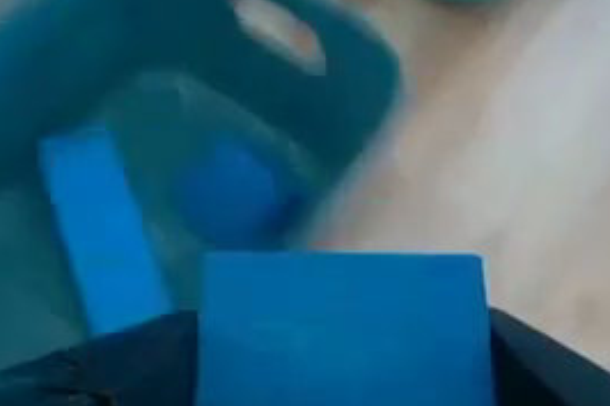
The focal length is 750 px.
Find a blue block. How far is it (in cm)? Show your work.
Pixel: (347, 393)
Edges: (199, 364), (492, 367)
Apparent span = √((492 − 199)² + (367 − 364)²) = 293 px
Actual span ≈ 3.7 cm
Depth = focal length × actual span ÷ apparent span = 750 × 3.7 ÷ 293 = 9.5 cm
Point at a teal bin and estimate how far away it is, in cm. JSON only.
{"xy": [122, 51], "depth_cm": 25.5}
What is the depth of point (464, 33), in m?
0.320
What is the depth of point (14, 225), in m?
0.235
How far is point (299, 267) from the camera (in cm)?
9.8
